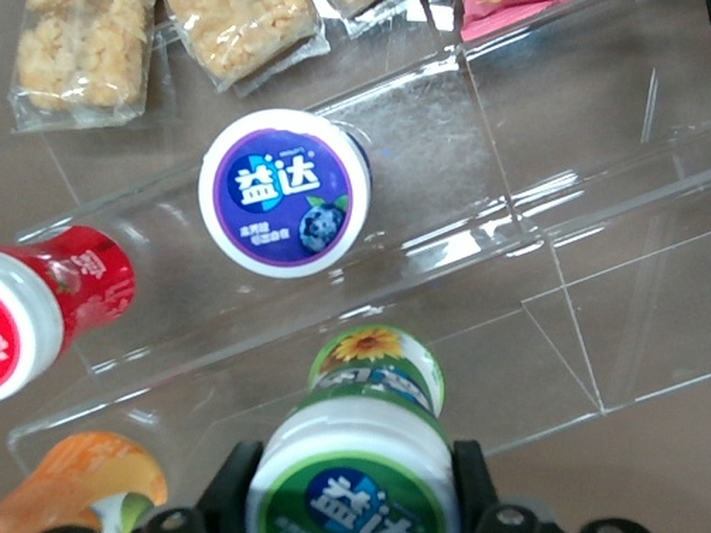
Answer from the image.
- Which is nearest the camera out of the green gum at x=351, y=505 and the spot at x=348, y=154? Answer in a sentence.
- Of the spot at x=348, y=154 and the green gum at x=351, y=505, the one nearer the lens is the green gum at x=351, y=505.
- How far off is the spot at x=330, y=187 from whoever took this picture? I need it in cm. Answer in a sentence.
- From the viewpoint of this photo, the spot at x=330, y=187 is 17.6 centimeters away.
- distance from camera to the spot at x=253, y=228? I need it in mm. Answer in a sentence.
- In camera coordinates, the spot at x=253, y=228 has a depth of 181 millimeters.
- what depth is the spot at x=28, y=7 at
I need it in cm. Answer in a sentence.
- The spot at x=28, y=7 sits 30.5 centimeters from the camera.
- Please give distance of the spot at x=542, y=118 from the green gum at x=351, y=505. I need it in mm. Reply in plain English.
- Straight-line distance, the spot at x=542, y=118 to the green gum at x=351, y=505: 273 millimeters.
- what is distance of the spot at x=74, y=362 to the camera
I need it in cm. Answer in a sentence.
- Along the camera's viewing axis, the spot at x=74, y=362 is 38.4 centimeters out.
